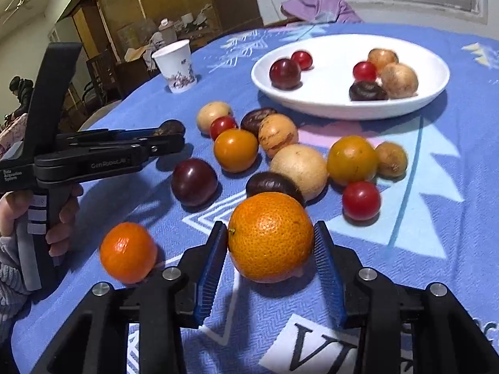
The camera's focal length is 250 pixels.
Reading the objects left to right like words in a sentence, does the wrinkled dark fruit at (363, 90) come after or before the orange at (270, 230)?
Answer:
after
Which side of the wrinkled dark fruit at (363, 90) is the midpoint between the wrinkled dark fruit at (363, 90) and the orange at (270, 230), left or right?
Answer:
left
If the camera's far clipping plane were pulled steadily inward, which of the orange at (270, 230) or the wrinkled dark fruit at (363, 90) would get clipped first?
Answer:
the wrinkled dark fruit
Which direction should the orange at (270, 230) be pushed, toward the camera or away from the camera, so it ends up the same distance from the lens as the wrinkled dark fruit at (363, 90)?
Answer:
away from the camera
